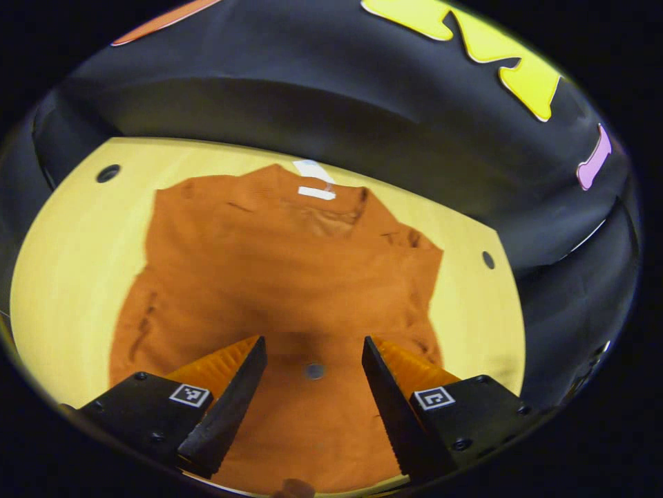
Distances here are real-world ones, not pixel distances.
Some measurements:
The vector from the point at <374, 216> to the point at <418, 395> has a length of 31.9 cm.
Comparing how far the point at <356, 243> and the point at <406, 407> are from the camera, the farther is the point at <356, 243>.
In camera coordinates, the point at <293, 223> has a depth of 29.7 cm.
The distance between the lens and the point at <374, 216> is 35.6 cm.
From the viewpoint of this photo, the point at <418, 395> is 6.5 cm away.
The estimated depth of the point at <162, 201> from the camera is 23.8 cm.
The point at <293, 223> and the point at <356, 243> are 9.3 cm apart.
